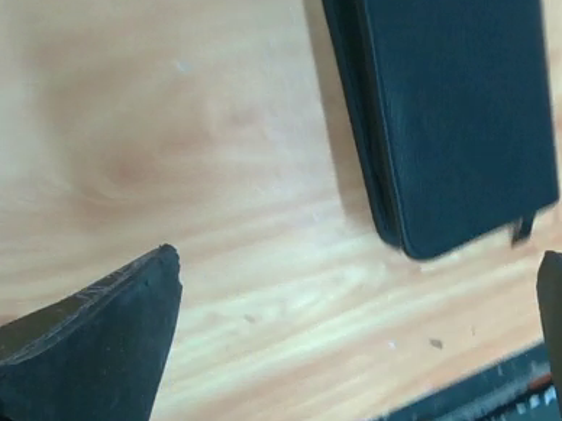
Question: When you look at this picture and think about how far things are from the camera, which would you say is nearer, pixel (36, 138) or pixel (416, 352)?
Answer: pixel (36, 138)

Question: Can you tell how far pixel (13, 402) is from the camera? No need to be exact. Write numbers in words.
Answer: three inches

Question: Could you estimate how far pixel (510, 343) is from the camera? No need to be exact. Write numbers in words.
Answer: fourteen inches

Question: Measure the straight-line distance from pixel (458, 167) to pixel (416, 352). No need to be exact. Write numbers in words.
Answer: four inches

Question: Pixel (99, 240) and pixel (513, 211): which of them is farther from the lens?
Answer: pixel (513, 211)

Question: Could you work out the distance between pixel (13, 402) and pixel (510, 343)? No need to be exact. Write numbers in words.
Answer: thirteen inches

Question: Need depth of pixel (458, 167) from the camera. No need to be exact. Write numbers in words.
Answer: twelve inches

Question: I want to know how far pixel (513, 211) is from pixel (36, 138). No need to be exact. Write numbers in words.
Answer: nine inches

